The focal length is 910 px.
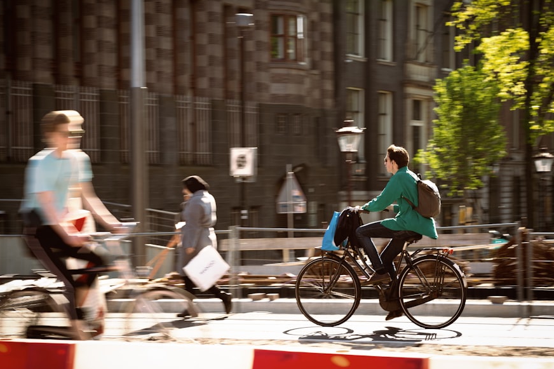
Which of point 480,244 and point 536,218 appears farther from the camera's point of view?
point 536,218

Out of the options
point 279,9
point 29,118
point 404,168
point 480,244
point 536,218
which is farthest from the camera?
point 536,218

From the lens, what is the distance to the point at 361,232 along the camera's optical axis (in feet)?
30.1

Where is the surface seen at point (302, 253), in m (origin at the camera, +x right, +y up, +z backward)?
(0.44, -1.18, -15.56)

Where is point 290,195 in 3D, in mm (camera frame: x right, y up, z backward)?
(330, -290, -22956)

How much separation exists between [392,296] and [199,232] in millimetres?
3355

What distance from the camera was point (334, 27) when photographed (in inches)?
1286

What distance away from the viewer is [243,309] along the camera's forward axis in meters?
11.7

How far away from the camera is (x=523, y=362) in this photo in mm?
4765

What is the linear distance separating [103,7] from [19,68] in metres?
3.29

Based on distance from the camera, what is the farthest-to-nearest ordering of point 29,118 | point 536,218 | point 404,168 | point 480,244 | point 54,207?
point 536,218 → point 29,118 → point 480,244 → point 404,168 → point 54,207

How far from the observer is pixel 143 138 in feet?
52.9

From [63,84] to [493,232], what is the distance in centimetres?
1286

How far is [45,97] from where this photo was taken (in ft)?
73.0

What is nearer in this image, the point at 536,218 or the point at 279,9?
the point at 279,9

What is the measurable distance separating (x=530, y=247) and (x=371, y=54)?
2446 centimetres

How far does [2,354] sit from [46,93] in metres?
17.3

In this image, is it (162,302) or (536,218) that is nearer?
(162,302)

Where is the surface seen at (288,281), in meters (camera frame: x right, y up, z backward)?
(0.16, -1.40, -13.14)

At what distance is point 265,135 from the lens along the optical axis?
1160 inches

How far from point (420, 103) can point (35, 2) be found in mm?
20252

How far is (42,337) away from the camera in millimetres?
6753

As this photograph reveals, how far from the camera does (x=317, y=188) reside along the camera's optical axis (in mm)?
32064
